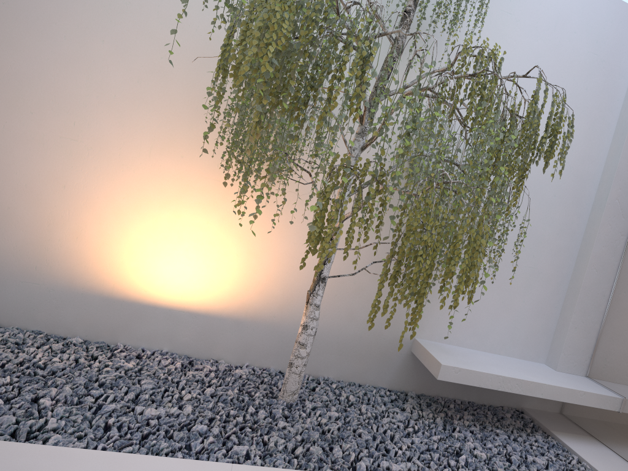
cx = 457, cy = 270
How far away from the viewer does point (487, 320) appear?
13.3 feet

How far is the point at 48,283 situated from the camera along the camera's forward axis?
3.08 metres

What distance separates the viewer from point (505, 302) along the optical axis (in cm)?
410

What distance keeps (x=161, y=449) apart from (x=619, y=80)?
3.96 meters

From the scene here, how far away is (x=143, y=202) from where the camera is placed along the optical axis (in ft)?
10.5

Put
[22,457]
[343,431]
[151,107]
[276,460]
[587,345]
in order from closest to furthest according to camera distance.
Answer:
[22,457]
[276,460]
[343,431]
[151,107]
[587,345]

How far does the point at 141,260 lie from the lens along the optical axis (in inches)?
127

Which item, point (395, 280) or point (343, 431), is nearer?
point (395, 280)

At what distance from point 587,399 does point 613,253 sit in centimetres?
121

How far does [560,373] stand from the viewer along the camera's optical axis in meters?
4.06

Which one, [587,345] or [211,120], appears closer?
[211,120]

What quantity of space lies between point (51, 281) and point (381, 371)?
213 cm

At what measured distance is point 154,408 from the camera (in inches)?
98.1

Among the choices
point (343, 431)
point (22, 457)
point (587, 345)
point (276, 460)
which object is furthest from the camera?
point (587, 345)

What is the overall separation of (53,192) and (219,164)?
3.00 ft

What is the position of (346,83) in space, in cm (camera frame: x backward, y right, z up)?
(-216, -49, 78)

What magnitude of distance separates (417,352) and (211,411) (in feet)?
4.76

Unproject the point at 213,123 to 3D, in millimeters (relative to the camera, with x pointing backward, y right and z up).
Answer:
(-2958, -1428, 842)

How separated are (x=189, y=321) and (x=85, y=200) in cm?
94

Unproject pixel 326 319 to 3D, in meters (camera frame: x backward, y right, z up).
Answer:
(-3.65, -0.93, -0.35)

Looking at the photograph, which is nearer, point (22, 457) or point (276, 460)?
point (22, 457)

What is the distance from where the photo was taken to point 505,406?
4.20m

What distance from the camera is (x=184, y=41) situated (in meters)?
3.15
